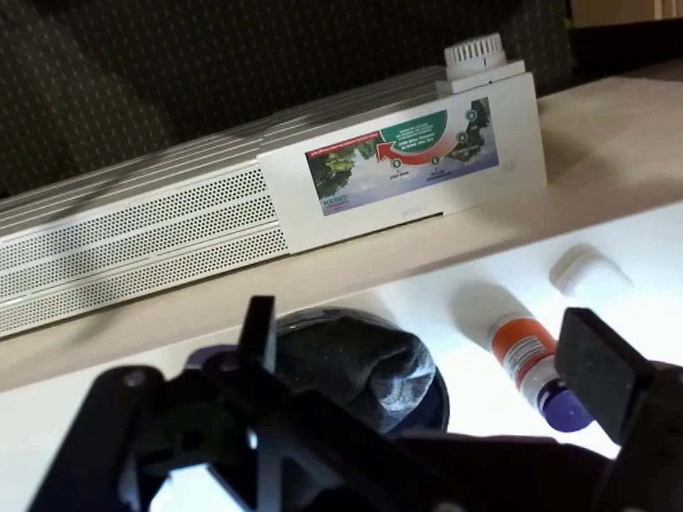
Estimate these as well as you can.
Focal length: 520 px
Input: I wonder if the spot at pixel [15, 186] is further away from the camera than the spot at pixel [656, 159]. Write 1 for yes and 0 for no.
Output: 1
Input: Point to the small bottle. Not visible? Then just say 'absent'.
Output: [523, 348]
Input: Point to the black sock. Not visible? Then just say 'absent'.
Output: [341, 356]
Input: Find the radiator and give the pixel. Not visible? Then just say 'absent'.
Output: [83, 241]
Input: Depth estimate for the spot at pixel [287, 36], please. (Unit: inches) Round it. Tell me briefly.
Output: Depth: 43 inches.
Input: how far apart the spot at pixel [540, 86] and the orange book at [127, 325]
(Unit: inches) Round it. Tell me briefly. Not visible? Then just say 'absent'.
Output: absent
